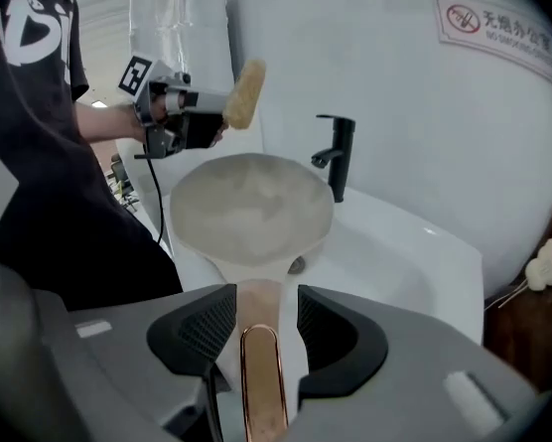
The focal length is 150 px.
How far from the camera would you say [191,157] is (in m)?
0.430

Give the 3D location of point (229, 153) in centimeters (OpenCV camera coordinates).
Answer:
(-16.9, -25.0, 50.7)

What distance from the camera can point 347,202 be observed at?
349 mm

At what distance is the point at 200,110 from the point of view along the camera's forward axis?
14.6 centimetres

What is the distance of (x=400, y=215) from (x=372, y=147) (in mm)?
165

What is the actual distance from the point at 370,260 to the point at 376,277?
32 mm

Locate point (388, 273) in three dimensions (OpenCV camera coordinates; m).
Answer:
(0.184, 0.086, 0.209)

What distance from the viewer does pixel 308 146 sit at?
433 mm

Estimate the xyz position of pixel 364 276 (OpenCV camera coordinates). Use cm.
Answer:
(15.4, 9.6, 23.4)

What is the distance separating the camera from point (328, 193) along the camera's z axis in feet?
0.925

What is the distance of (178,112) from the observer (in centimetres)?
14.9

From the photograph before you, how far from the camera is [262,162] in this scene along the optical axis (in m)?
0.366

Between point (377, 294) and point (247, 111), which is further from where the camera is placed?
point (377, 294)

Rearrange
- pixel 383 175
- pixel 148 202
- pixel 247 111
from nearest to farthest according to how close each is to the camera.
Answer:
1. pixel 247 111
2. pixel 383 175
3. pixel 148 202

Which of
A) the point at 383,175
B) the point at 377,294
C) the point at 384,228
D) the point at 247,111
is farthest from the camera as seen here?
the point at 383,175

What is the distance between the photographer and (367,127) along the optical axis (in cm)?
28.3

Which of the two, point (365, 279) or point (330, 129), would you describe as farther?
point (330, 129)

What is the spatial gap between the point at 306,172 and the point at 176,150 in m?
0.272

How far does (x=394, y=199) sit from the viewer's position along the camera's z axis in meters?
0.305

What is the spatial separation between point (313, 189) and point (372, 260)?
185 mm

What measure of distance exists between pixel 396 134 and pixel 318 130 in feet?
0.684

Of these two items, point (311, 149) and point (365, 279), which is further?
point (311, 149)

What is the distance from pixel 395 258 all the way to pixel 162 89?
1.393 ft
